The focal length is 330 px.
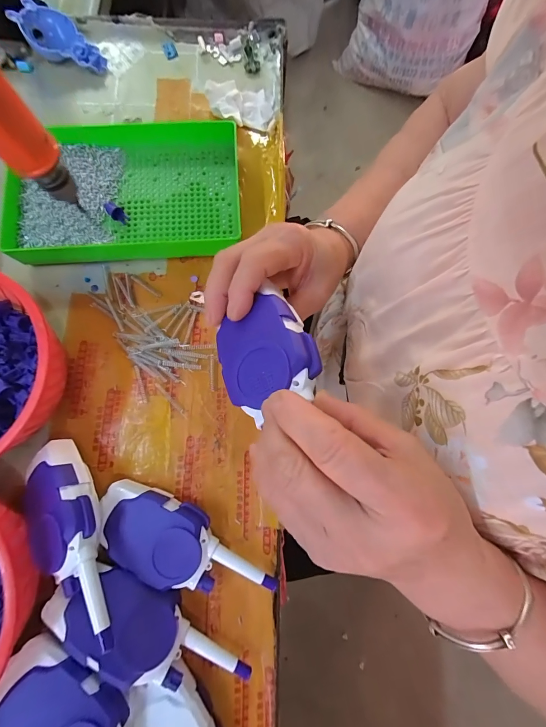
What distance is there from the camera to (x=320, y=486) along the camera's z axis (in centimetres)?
13.8

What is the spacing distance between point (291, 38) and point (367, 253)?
1.467 metres

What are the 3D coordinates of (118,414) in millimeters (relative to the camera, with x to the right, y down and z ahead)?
(-156, 52, 331)

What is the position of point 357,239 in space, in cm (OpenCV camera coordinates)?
(7.6, -11.1, 29.3)

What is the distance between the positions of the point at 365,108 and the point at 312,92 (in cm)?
21.8

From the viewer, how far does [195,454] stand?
326mm

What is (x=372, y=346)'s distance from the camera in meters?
0.263

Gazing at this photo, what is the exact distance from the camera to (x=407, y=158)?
1.037 ft

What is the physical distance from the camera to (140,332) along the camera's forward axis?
341 millimetres

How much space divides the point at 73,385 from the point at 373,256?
31.4 cm

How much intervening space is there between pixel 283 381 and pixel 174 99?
16.56 inches

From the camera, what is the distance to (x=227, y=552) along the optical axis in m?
0.290

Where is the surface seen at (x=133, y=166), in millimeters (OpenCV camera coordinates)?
(-160, -225, 374)

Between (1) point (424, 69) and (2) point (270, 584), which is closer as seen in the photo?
(2) point (270, 584)

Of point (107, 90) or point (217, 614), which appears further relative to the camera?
point (107, 90)

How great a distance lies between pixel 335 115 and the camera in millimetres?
1235

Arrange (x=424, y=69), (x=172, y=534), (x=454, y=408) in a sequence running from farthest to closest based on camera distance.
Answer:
(x=424, y=69) → (x=172, y=534) → (x=454, y=408)

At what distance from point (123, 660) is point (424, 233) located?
1.209ft

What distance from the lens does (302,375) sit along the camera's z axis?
20.4 cm

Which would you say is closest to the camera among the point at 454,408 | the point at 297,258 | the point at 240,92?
the point at 454,408

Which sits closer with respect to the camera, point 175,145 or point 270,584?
point 270,584

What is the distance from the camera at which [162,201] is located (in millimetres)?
367

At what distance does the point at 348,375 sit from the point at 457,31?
140.2 cm
